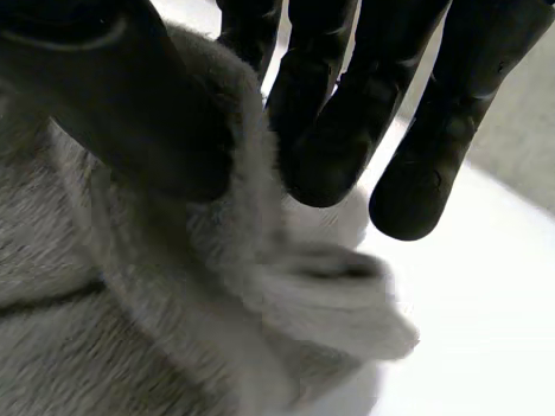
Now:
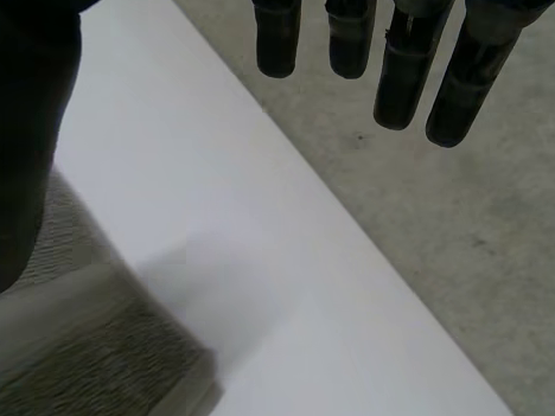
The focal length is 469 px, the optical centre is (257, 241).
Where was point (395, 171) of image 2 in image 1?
[527, 113]
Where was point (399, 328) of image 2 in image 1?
out of view
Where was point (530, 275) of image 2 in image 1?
out of view
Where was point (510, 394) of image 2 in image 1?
out of view
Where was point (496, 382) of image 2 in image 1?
out of view
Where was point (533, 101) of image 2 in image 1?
out of view
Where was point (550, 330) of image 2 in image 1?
out of view
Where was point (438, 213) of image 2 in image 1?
out of view
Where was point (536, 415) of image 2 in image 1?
out of view
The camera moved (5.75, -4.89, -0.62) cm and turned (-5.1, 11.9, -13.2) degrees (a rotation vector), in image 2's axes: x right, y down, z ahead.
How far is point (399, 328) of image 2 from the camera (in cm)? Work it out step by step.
Match in image 1: out of view, so can't triangulate
Depth ≈ 55.5 cm
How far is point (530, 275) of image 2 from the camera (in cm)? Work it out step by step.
Match in image 1: out of view, so can't triangulate
Depth ≈ 56.8 cm
